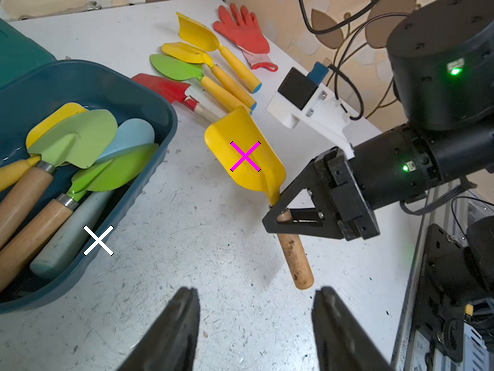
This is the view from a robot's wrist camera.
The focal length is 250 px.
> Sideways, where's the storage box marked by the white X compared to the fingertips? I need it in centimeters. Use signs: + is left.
14
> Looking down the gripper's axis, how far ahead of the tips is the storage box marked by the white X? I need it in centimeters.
10
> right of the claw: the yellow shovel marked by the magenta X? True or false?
false
